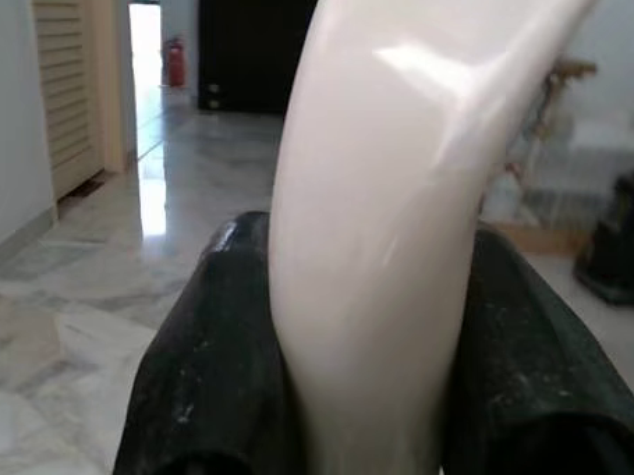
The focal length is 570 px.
* **the surface at x=417, y=432 depth:** 64 millimetres
* **Distance (the surface at x=460, y=336, the surface at x=36, y=380):** 1323 millimetres
* **the surface at x=460, y=336 depth from viewpoint:** 61 millimetres
* **viewer distance to the surface at x=371, y=390:** 60 millimetres
